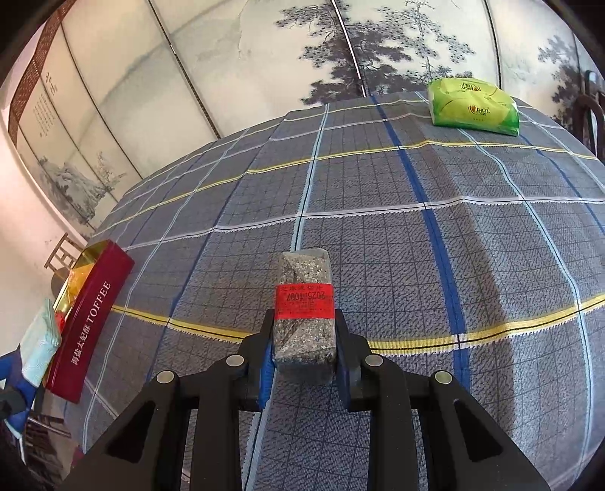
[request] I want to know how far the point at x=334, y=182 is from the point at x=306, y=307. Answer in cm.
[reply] 15.7
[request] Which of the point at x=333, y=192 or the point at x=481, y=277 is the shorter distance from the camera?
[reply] point at x=481, y=277
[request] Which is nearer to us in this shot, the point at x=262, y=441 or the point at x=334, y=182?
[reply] point at x=262, y=441
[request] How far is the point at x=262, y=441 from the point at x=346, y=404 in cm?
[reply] 6.9
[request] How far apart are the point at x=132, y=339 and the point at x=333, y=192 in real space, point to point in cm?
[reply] 24.7
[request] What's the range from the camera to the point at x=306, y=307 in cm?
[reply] 10.1
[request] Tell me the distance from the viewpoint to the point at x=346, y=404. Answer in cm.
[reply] 6.7
